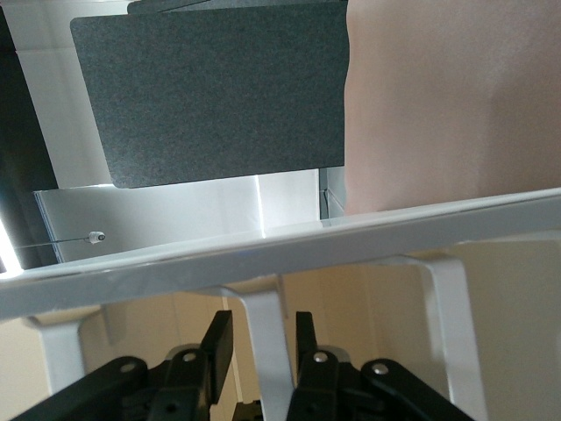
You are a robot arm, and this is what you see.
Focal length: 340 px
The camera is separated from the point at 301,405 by 86 mm.
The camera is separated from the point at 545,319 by 165 mm.
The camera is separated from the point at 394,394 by 98 mm.
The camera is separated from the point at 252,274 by 104 mm.
